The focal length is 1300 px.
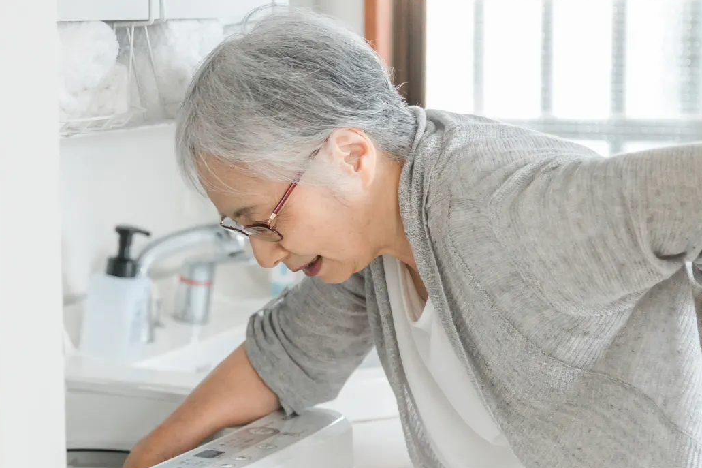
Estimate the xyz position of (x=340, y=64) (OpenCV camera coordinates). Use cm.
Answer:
(-1, -16, 124)

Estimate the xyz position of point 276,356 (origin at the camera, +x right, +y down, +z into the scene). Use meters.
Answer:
(-0.08, 0.14, 1.47)

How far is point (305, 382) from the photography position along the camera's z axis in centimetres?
146

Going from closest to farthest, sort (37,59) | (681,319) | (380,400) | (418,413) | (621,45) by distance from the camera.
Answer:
(37,59) < (681,319) < (418,413) < (380,400) < (621,45)

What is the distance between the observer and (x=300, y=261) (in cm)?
132

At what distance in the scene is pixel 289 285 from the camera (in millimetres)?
2246

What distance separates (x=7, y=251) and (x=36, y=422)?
124 mm

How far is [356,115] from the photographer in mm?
1243

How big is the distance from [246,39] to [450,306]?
12.7 inches

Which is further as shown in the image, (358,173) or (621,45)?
(621,45)

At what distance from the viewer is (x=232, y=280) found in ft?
7.85

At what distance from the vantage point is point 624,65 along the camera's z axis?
8.21 ft

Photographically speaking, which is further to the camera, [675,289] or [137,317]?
[137,317]

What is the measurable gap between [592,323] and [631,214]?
0.16 meters

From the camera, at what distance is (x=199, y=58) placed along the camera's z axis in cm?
151

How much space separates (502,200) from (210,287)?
997mm

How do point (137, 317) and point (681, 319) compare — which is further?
point (137, 317)

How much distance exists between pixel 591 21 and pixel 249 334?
4.19 ft

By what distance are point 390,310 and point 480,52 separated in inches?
51.2

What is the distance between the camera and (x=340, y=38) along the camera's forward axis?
126cm

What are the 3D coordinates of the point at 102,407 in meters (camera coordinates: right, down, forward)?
(-0.31, 0.22, 1.62)

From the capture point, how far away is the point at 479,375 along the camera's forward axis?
4.18ft

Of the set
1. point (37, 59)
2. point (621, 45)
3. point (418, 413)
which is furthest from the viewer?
point (621, 45)
